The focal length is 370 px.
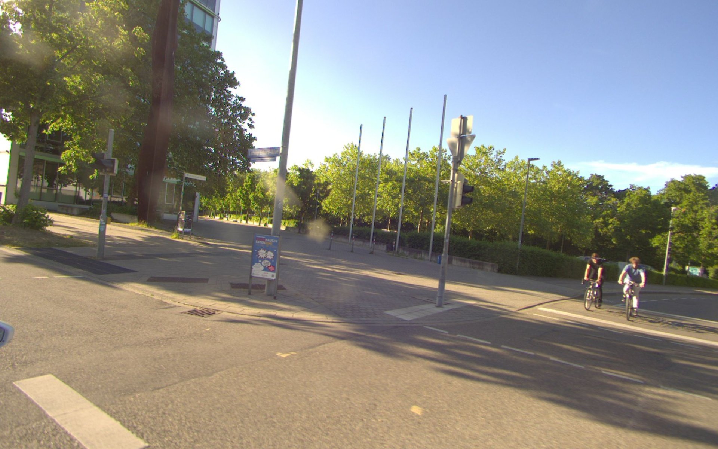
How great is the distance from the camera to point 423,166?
41.5 meters

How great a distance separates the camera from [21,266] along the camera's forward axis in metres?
8.23

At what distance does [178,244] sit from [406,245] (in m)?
17.9

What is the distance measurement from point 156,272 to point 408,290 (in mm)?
6863

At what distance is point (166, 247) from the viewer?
14.7 metres

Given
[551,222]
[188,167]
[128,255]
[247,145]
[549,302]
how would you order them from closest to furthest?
[128,255] → [549,302] → [188,167] → [247,145] → [551,222]

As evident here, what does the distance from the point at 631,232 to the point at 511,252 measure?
642 inches

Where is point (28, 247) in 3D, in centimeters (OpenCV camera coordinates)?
(-993, 36, 1104)

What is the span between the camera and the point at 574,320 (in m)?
9.63

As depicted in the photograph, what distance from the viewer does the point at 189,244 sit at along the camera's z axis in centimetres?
1626

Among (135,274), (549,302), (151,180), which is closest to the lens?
(135,274)

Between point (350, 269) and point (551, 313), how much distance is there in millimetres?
7095

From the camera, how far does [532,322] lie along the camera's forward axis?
8.68 m

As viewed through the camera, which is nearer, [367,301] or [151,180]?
[367,301]

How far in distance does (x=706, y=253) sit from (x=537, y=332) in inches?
1729

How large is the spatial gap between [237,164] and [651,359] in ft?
92.1

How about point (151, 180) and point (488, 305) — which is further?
point (151, 180)

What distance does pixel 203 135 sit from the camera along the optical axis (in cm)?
2745

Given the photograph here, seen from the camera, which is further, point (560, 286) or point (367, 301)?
point (560, 286)

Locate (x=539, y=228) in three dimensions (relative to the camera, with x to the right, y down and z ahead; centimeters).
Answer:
(2200, -67, 4552)

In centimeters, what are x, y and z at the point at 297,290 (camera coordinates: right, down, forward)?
(-153, 129, 888)

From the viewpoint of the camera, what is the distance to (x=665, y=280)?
3166 centimetres

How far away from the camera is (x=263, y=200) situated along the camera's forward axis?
56415 millimetres
